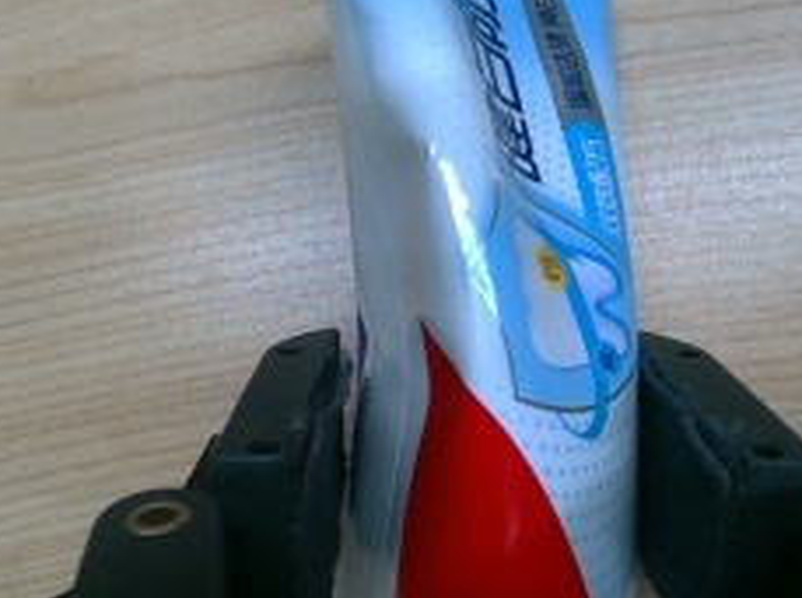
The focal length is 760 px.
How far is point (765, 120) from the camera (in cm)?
11.6
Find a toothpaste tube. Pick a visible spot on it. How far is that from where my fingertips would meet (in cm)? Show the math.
Where the fingertips would meet: pixel (471, 400), depth: about 11.4 cm
Toothpaste tube: pixel (485, 596), depth: about 7.1 cm
Forward = object depth - fingertip depth = 7.1 - 11.4 = -4.3 cm
Right of the fingertips: about -0.2 cm
Down from the fingertips: about 1.6 cm
Total distance = sqrt(forward^2 + right^2 + down^2) = sqrt((-4.3)^2 + (-0.2)^2 + 1.6^2) = 4.6 cm
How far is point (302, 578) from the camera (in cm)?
7.3
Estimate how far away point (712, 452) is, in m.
0.073
